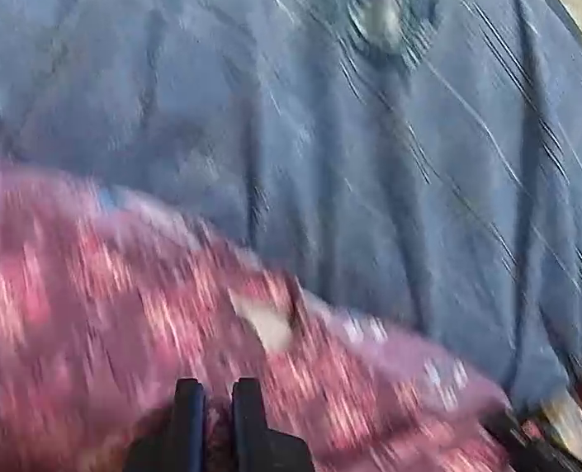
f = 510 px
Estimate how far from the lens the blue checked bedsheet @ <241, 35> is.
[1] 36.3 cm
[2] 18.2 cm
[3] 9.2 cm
1
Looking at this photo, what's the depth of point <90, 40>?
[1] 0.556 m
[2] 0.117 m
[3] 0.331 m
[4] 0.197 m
3
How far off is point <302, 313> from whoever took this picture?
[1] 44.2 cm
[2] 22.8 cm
1
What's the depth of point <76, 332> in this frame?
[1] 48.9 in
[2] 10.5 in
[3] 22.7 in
2
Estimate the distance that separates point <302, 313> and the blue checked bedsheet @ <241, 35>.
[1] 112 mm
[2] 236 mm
2
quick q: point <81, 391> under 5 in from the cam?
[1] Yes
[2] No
2
